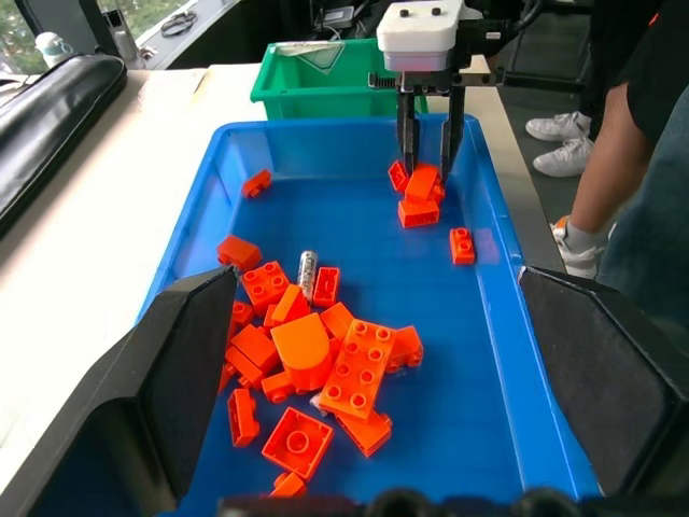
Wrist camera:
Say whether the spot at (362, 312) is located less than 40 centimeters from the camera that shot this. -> Yes.
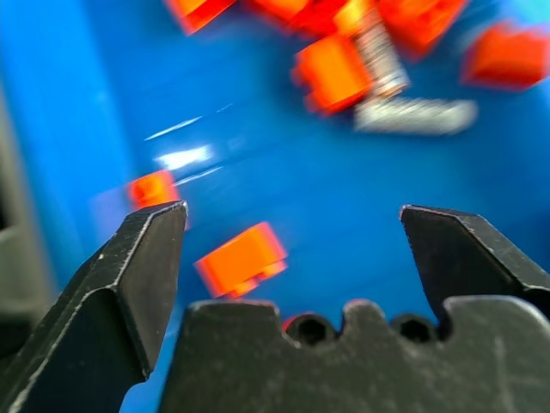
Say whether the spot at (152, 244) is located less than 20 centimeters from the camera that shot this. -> Yes.
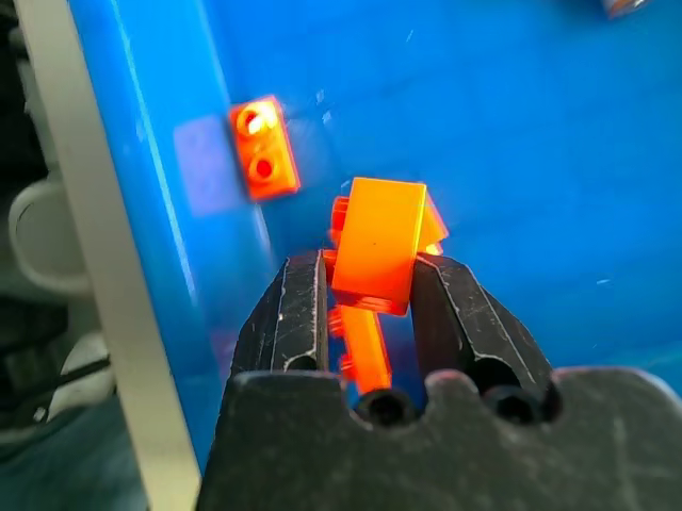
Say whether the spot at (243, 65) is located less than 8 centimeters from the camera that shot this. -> No.
